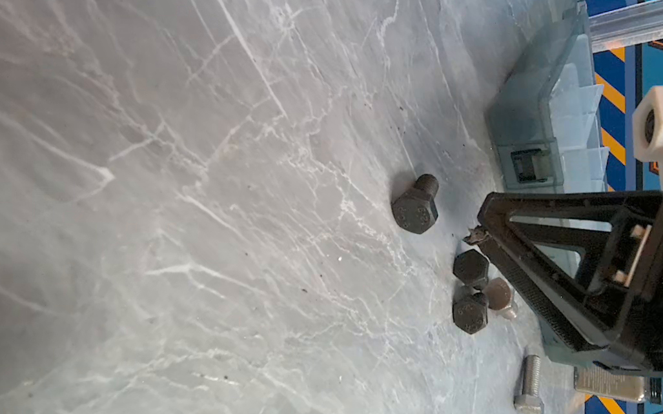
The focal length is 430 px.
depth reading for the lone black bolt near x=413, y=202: 22.4 centimetres
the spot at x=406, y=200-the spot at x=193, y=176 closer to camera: the spot at x=193, y=176
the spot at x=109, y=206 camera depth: 13.6 centimetres
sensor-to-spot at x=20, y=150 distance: 12.3 centimetres
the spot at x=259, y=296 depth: 17.1 centimetres
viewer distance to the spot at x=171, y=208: 14.9 centimetres
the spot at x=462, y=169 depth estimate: 29.9 centimetres
